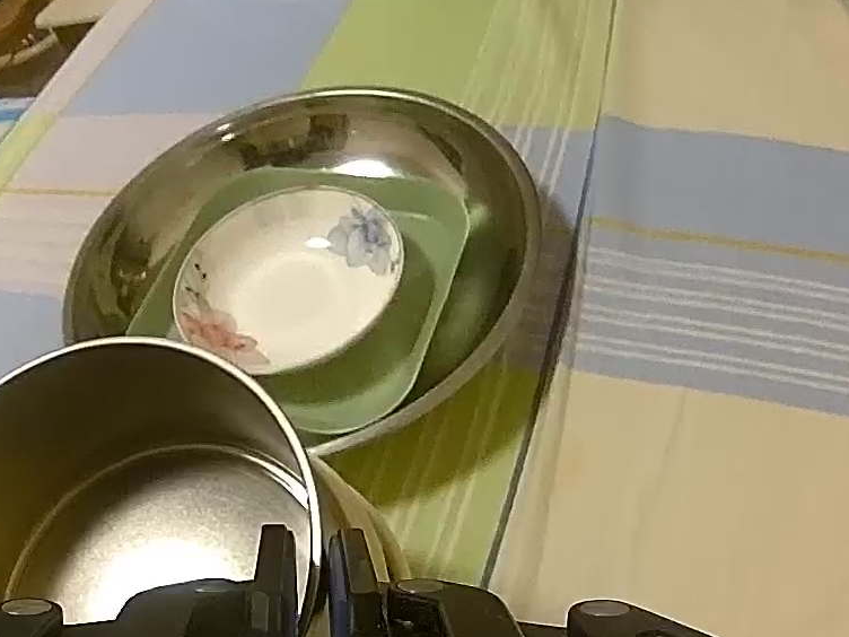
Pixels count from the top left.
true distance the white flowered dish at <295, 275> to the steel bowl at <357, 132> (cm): 7.9
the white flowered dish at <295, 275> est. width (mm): 104
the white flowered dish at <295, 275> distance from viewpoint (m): 0.386
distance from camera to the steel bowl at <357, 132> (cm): 40.2
